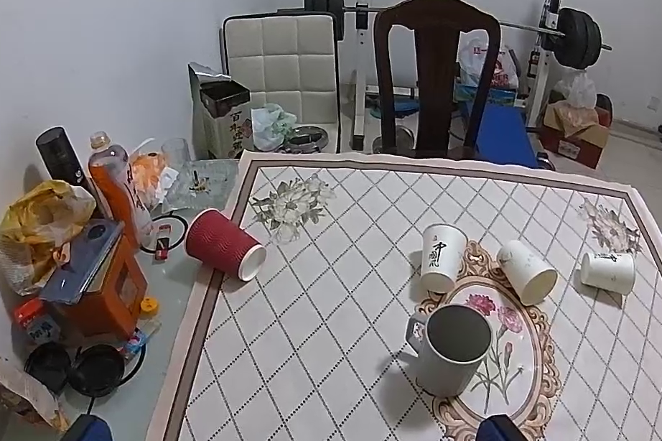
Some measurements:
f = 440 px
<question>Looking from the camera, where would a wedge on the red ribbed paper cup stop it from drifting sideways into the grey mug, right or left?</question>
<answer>Right.</answer>
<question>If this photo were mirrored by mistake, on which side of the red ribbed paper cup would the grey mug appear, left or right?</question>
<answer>Left.</answer>
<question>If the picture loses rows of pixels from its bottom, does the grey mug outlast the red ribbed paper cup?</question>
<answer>No.</answer>
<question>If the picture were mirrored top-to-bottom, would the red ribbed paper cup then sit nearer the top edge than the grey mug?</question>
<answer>No.</answer>
